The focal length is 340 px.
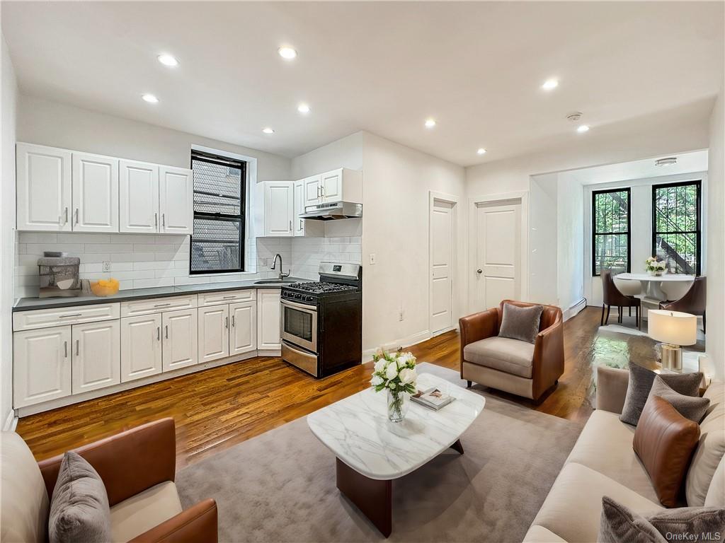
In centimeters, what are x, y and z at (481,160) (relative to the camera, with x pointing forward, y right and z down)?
(536, 188, -176)

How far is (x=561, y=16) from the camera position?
206 centimetres

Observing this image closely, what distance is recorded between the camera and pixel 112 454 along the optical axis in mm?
1355

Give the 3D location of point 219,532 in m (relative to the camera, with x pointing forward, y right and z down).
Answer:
(1.69, -0.72, 1.30)

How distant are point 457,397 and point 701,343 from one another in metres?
5.13

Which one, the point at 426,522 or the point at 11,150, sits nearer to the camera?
the point at 426,522

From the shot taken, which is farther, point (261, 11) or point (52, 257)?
point (52, 257)

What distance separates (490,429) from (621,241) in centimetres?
712

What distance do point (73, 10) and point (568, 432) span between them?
4.36m

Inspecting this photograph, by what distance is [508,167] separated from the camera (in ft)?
17.0

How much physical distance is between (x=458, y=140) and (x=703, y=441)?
3864 millimetres

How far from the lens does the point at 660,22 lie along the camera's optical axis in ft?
6.91

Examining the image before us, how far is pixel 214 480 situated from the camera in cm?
206

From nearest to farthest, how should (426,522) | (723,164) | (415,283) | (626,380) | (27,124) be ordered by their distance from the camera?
(426,522), (626,380), (723,164), (27,124), (415,283)

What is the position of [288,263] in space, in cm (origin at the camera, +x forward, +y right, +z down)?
(527, -115, -13)

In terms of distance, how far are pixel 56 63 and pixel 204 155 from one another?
1929mm

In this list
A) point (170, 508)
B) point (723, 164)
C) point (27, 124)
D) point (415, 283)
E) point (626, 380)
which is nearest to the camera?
point (170, 508)

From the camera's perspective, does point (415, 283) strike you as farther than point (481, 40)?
Yes

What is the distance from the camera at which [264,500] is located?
1897 millimetres

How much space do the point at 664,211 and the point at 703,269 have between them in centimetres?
133

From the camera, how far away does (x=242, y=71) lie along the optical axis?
8.92 feet

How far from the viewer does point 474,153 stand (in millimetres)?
4941

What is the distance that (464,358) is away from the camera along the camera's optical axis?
336 cm
